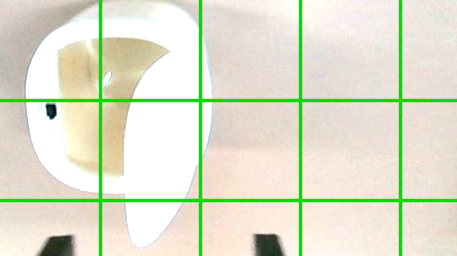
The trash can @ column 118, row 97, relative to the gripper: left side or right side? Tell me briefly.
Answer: Relative to the end effector, the trash can @ column 118, row 97 falls on the left.
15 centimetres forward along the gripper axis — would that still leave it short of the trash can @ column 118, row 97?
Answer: Yep.
